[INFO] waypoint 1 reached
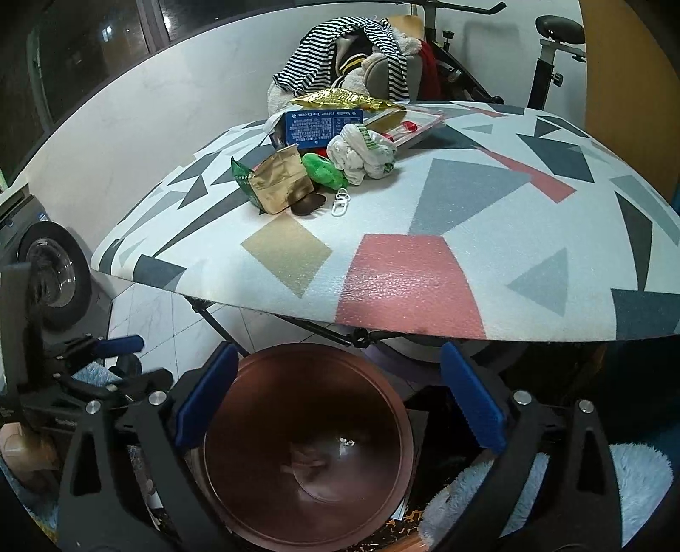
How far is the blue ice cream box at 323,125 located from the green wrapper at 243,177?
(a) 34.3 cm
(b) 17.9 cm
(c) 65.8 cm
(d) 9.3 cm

d

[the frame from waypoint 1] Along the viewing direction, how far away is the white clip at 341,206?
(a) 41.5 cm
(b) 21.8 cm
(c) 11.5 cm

b

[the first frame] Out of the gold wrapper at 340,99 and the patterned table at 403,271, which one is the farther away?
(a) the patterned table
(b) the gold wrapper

b

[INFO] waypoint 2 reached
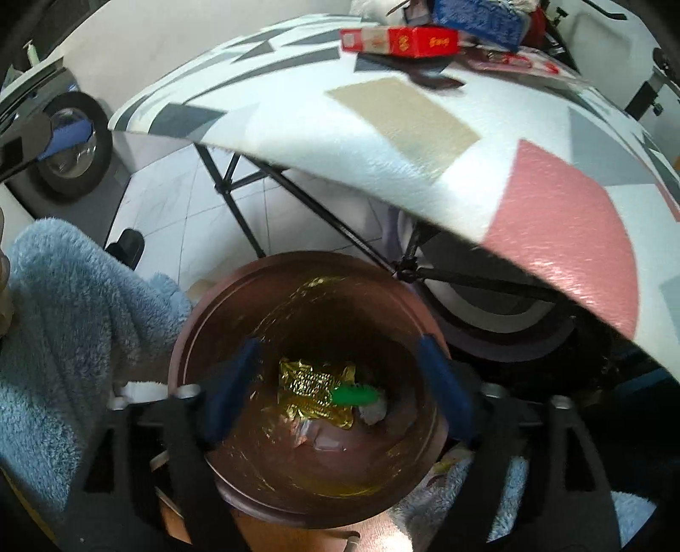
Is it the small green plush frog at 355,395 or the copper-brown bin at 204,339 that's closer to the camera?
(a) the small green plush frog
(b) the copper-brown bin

b

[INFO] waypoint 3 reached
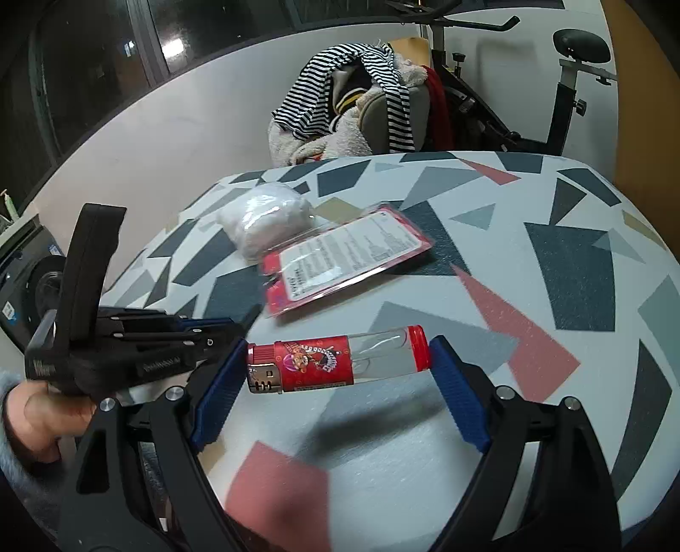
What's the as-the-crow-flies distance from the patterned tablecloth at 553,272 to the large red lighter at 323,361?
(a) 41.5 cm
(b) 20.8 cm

b

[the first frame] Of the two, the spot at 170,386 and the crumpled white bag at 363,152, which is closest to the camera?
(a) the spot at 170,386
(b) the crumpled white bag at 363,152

a

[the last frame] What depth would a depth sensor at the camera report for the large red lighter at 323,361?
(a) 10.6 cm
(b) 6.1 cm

a

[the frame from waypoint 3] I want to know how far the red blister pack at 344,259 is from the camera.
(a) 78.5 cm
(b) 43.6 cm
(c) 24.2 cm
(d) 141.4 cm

c

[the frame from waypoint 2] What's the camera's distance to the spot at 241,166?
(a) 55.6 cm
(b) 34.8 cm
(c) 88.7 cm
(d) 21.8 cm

c

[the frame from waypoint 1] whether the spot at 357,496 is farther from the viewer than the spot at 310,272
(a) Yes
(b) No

a

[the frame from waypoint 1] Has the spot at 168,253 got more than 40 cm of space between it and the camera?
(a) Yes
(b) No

b

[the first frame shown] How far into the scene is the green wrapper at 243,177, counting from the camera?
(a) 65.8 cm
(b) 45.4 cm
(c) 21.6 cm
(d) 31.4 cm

c

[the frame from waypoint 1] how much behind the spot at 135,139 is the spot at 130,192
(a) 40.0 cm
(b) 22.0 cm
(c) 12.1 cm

c

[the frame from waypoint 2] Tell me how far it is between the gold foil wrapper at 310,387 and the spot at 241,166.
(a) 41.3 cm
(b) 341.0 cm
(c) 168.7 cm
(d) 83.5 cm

d

